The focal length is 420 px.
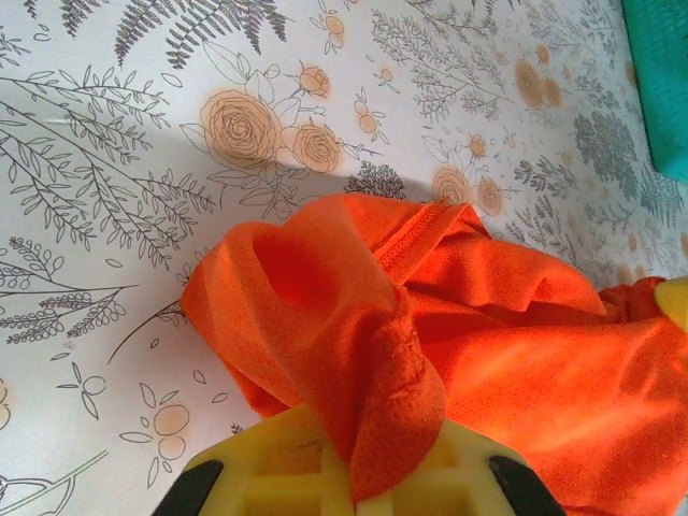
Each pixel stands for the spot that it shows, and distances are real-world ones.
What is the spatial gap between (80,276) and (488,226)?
248 mm

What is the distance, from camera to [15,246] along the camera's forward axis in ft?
0.46

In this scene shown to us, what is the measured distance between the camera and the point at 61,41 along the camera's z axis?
159 millimetres

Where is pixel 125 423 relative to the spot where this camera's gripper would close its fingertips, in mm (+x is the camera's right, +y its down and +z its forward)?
(-82, 25, 56)

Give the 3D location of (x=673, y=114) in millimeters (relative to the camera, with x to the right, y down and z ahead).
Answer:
(397, -176, 504)

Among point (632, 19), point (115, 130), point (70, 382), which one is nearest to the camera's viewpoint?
point (70, 382)

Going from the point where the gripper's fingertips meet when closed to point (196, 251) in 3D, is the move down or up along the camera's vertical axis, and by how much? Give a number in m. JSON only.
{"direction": "up", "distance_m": 0.038}

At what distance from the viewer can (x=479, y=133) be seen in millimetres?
312

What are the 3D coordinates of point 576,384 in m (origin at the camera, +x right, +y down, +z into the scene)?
(0.106, 0.058, 0.192)

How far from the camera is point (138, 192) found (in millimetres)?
165

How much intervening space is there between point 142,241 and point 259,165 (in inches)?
2.56

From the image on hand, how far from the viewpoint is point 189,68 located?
7.38 inches

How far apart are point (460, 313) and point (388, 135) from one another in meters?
0.12

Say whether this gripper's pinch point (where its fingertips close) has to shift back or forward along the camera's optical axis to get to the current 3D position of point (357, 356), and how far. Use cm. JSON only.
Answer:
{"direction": "back", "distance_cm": 2.3}

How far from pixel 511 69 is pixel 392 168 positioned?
0.624 ft

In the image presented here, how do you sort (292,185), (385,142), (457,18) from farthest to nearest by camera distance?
(457,18) > (385,142) > (292,185)

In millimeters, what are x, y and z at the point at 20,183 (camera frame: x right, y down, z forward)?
(-113, -26, 144)

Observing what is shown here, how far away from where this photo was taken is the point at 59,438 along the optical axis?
138 mm

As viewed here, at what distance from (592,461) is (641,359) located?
0.07 metres

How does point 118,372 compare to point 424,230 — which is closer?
point 118,372

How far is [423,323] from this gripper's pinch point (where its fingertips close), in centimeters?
8.4

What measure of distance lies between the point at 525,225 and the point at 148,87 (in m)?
0.27

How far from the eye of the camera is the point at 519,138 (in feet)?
1.13

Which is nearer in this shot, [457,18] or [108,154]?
[108,154]

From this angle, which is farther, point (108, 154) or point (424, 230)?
point (424, 230)

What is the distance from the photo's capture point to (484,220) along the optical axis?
0.30 m

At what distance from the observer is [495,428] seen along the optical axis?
16.5 centimetres
